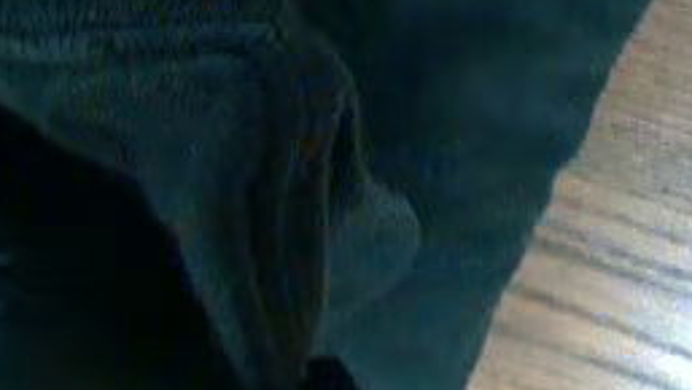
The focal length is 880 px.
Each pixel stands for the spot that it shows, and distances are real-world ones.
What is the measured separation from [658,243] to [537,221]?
0.077 ft

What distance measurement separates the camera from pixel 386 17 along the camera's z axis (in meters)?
0.144

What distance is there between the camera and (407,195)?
155 millimetres

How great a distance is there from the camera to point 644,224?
173 mm

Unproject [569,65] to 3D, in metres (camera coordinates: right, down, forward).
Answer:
(0.036, -0.021, 0.146)

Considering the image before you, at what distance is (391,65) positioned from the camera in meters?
0.147

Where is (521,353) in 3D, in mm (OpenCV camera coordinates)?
(37, 34, 189)

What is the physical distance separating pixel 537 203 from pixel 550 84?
0.088 ft

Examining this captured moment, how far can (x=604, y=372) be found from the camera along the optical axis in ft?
0.613

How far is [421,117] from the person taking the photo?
0.149 m

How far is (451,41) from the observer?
0.144 m

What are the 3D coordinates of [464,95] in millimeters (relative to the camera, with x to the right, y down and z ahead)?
(19, -17, 148)

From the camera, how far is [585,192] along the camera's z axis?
173 mm

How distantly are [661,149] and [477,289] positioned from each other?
0.043m

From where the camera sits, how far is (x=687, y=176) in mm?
168
